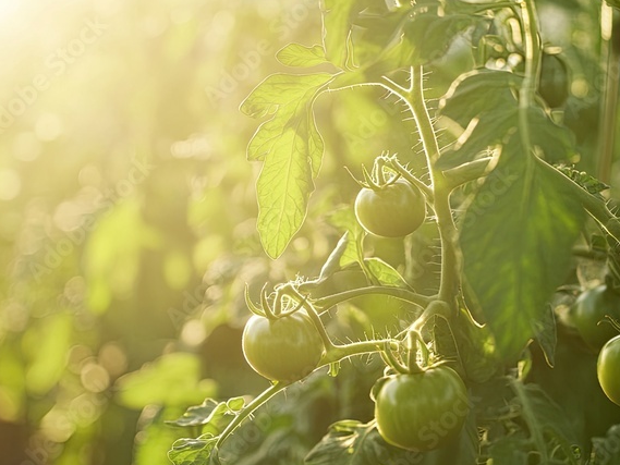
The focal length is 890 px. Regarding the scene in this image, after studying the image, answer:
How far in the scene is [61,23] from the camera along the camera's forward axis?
2.82 meters

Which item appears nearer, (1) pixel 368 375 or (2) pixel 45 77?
(1) pixel 368 375

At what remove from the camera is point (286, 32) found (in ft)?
4.87

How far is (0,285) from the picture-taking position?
2865mm

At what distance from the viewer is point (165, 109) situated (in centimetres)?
204

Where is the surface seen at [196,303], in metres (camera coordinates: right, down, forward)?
(-0.26, 0.16, 2.05)

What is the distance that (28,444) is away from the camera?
97.9 inches

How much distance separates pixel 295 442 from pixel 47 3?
232cm

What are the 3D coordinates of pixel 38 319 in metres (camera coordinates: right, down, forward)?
(-0.67, 0.22, 2.23)

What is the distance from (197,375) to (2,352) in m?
1.27

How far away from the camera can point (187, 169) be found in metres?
1.95

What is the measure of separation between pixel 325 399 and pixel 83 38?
5.68ft

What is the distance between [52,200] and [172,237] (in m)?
0.86

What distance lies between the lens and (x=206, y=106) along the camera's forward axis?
1.84 meters

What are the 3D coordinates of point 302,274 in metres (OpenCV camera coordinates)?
(-0.01, 0.05, 1.02)

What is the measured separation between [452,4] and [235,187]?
96 cm

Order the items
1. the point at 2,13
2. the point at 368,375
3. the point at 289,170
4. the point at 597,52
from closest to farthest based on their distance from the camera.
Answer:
the point at 289,170 → the point at 368,375 → the point at 597,52 → the point at 2,13

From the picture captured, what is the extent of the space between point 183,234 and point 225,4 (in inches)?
21.5

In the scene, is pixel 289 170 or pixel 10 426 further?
pixel 10 426

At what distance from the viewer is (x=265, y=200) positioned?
23.0 inches

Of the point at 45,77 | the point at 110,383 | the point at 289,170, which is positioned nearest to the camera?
the point at 289,170

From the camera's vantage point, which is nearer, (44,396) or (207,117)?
(207,117)

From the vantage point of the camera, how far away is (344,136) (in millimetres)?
1178
